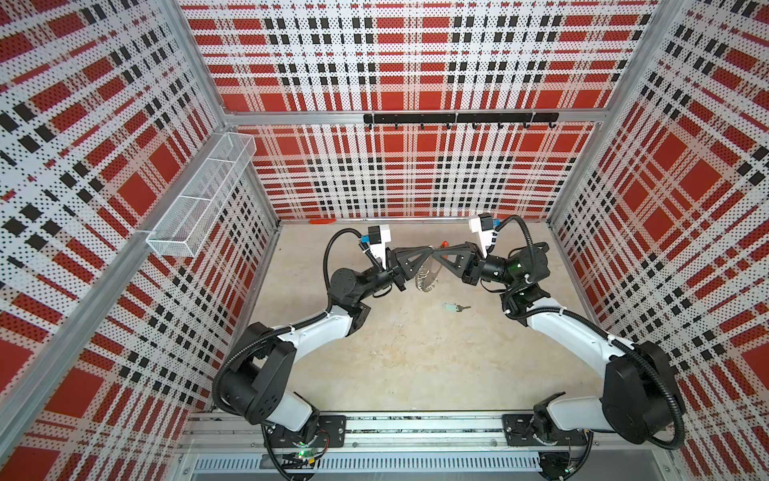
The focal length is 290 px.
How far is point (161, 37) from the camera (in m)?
0.711
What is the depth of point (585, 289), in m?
1.076
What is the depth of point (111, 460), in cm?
57.0
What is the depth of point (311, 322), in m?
0.549
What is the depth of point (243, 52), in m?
0.800
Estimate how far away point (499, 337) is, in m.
0.920
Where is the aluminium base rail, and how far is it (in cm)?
(381, 445), 73.8 cm
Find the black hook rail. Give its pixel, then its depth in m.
(552, 119), 0.909 m
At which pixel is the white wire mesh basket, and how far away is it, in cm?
(180, 235), 69.3 cm
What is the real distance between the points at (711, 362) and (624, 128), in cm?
65.7
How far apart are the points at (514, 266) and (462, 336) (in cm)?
40.5
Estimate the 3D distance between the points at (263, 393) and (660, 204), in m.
0.989
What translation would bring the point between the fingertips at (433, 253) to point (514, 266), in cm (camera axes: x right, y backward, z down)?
15.8, 5.9, 2.7
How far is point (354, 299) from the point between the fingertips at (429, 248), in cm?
20.0
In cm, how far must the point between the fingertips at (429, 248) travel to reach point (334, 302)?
24.1
